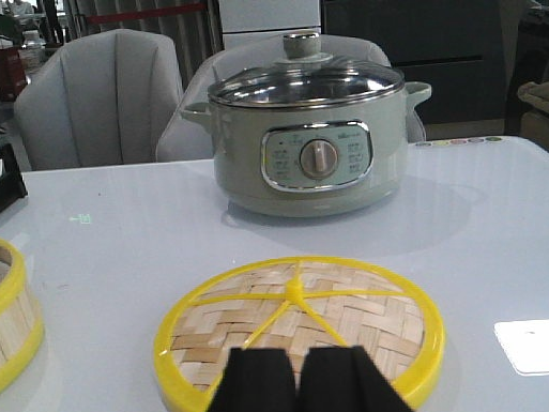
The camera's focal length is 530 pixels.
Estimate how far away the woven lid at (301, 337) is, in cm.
39.5
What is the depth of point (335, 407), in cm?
9.4
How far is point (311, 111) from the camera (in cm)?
54.7
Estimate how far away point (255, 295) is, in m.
0.42
